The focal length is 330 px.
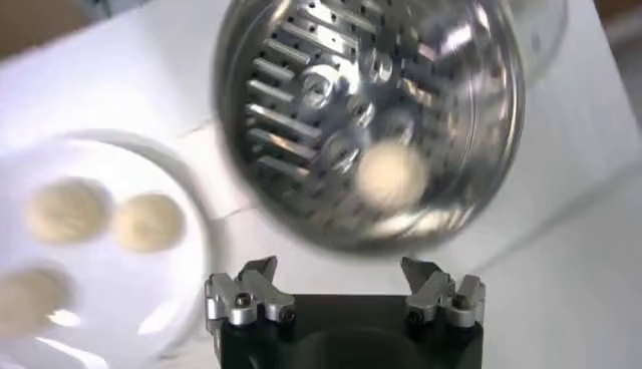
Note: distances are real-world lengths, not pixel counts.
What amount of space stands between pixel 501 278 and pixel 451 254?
111mm

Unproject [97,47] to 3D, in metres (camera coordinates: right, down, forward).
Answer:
(-0.310, -0.189, 0.444)

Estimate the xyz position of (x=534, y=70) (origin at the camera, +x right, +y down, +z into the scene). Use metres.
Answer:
(0.377, -0.207, 0.585)

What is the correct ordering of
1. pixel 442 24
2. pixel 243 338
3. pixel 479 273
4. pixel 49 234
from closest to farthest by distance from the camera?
pixel 243 338 < pixel 442 24 < pixel 49 234 < pixel 479 273

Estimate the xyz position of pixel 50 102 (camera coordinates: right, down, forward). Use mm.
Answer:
(-366, -111, 435)

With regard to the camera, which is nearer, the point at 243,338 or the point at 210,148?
the point at 243,338

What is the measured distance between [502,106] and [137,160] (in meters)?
0.455

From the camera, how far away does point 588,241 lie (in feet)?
2.039

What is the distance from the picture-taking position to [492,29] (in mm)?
347

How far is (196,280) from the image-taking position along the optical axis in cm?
47.8

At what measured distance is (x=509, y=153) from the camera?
0.338 m

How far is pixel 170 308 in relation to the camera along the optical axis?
47.2cm

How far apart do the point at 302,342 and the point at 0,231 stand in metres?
0.511

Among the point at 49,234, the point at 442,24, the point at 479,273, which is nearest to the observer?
the point at 442,24

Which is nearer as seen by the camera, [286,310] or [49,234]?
[286,310]

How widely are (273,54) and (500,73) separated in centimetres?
24.9

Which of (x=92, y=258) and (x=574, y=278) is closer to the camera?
(x=92, y=258)

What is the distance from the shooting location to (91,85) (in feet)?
1.458

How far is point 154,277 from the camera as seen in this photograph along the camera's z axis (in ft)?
1.535

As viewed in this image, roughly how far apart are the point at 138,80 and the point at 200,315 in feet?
1.130

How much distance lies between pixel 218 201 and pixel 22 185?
25.0cm

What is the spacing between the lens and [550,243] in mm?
605

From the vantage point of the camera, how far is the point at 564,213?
1.996 feet
